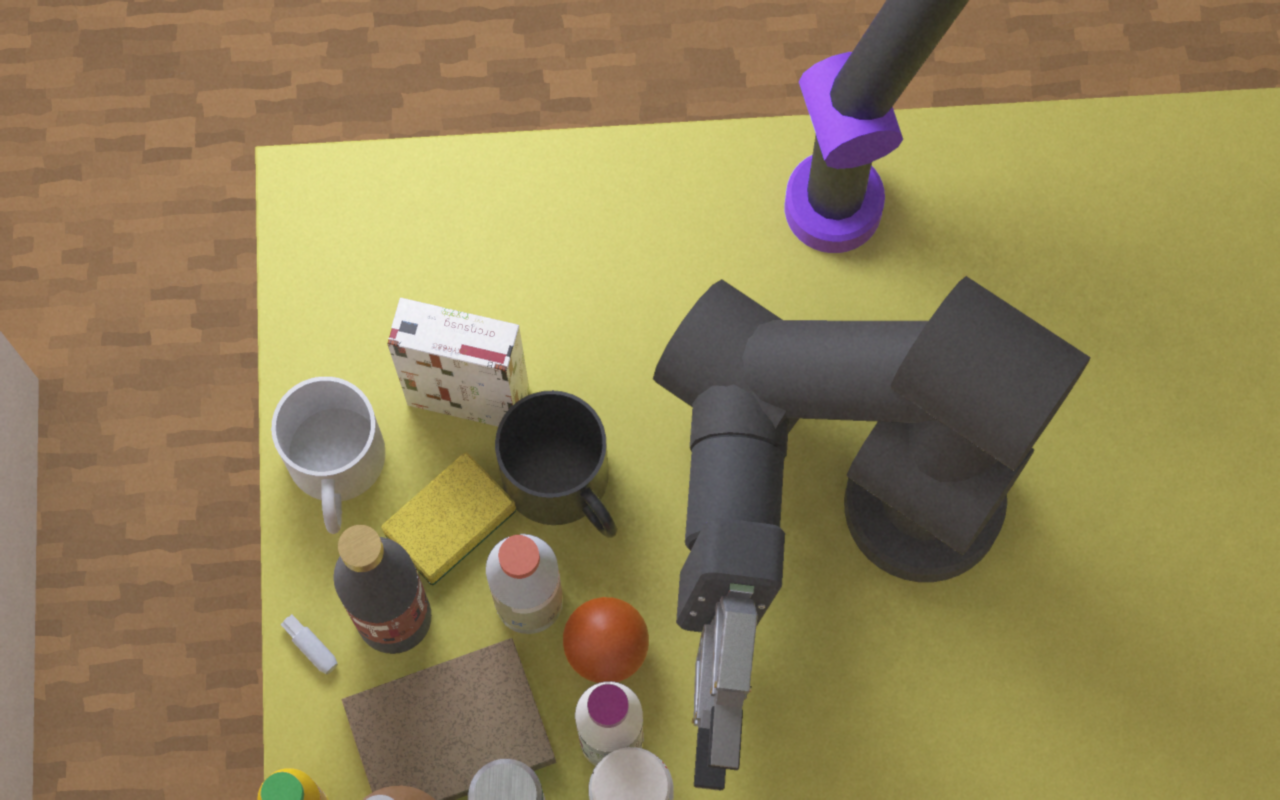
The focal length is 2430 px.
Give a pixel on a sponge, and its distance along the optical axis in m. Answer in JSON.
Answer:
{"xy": [449, 518], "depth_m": 1.915}

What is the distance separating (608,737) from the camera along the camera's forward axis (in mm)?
1769

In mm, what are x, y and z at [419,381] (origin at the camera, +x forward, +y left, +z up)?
(1895, 172, 14)

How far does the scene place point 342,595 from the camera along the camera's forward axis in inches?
69.84

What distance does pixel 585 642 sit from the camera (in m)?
1.847

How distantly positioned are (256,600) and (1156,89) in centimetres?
113.4

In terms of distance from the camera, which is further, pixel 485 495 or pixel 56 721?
pixel 56 721

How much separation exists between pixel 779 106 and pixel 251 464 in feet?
2.302

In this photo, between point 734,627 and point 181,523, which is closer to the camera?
point 734,627

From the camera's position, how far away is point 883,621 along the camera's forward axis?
191.4cm

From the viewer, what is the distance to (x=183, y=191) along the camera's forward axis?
268.0cm

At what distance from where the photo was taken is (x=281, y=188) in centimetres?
202.7

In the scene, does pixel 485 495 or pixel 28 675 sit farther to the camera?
pixel 28 675

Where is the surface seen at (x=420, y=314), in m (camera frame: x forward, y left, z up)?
(1.826, 0.165, 0.064)

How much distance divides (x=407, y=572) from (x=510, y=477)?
0.429ft

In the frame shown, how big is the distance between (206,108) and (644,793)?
122.7 centimetres

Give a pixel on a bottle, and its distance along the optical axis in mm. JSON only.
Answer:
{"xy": [525, 583], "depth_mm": 1794}

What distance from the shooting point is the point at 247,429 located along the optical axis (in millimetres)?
2597

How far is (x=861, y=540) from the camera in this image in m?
1.902
